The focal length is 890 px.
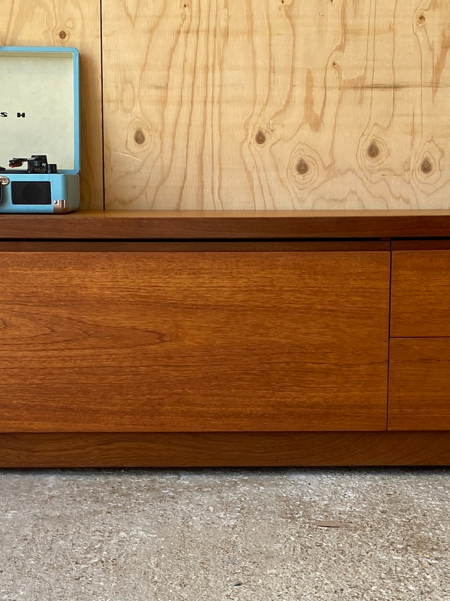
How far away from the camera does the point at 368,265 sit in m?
2.03

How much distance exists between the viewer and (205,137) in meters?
2.48

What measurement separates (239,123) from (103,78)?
39 cm

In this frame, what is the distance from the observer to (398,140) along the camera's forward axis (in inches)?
97.3

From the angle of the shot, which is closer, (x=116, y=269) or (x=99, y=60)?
(x=116, y=269)

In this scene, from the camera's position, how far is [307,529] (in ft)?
5.73

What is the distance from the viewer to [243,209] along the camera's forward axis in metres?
2.44

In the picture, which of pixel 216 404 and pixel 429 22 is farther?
pixel 429 22

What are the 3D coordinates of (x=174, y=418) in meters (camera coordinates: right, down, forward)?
(-0.12, 0.28, 2.06)

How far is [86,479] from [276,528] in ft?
1.77

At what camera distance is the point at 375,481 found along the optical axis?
6.73ft

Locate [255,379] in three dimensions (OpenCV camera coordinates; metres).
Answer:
(0.07, 0.18, 2.05)

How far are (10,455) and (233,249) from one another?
72 cm

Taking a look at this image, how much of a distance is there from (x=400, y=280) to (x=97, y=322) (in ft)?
2.30

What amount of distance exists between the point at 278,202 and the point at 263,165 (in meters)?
0.11

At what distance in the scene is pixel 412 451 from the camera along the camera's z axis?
6.88ft

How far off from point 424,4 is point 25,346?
1.41m

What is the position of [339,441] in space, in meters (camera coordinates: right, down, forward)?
(0.27, 0.34, 2.10)

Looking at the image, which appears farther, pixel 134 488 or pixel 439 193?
pixel 439 193

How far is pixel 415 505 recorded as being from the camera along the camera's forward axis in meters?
1.88

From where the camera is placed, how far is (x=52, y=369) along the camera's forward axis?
2.05m
